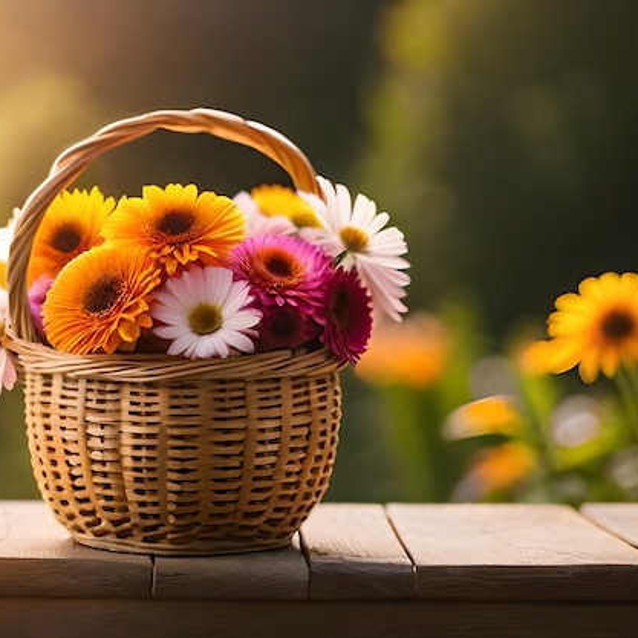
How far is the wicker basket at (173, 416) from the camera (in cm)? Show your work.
Endpoints: (173, 110), (173, 554)
Actual size ≈ 29.3 cm
Apparent size = 554 − 110 = 444 px
Focal length ≈ 2310 px
Depth = focal length × actual size / apparent size = 2310 × 29.3 / 444 = 152.4 cm
